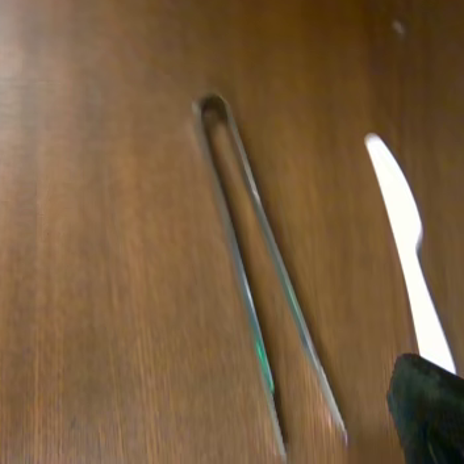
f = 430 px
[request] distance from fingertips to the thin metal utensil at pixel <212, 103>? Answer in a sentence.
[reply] The distance from the fingertips to the thin metal utensil at pixel <212, 103> is 215 mm.
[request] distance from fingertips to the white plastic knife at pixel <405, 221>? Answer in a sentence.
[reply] The distance from the fingertips to the white plastic knife at pixel <405, 221> is 246 mm.
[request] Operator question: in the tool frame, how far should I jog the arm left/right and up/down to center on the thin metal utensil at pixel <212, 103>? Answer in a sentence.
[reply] The alignment correction needed for the thin metal utensil at pixel <212, 103> in the gripper's frame is 13 mm right and 24 mm up.
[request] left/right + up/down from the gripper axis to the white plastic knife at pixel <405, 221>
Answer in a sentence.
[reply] To center the white plastic knife at pixel <405, 221> on the tool axis, the gripper moves 145 mm right and 51 mm down.
